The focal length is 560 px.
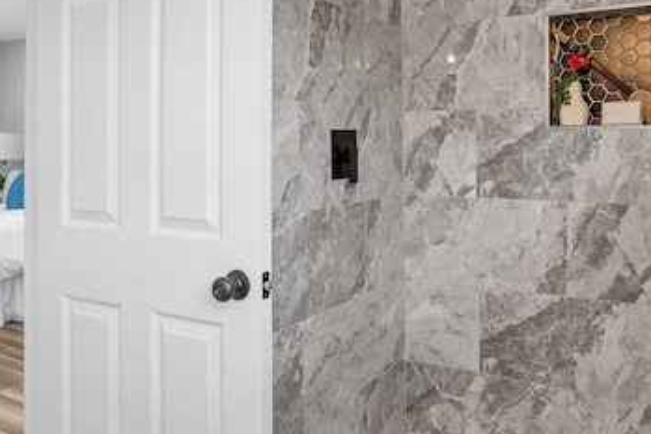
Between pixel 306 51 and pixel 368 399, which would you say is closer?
pixel 306 51

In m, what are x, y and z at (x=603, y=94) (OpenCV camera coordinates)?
(1.00, -0.44, 1.90)

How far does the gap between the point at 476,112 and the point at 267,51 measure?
1038mm

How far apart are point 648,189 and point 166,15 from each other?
5.17 ft

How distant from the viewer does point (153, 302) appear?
5.22 ft

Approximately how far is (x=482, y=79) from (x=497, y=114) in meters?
0.15

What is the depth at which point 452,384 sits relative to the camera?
2.27 m

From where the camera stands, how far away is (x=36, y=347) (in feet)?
6.17

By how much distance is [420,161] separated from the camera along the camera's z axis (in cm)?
226

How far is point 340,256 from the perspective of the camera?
1961mm

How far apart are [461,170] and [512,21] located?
60cm

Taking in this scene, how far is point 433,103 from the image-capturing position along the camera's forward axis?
2203 millimetres

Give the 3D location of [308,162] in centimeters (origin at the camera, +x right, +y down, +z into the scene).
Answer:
(-4, -17, 178)

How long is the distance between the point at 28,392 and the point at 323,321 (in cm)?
92

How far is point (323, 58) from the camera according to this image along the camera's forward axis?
183 centimetres

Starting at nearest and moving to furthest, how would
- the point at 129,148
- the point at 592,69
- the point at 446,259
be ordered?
the point at 129,148 < the point at 592,69 < the point at 446,259

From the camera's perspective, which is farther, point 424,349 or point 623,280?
point 424,349

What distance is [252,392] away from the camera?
144 cm

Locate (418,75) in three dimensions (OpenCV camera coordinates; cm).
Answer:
(38, -58, 223)

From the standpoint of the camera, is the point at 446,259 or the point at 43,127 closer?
the point at 43,127

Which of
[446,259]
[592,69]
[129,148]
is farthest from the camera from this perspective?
[446,259]

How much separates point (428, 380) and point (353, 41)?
4.53 feet

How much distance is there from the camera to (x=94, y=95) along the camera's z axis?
1.67 meters
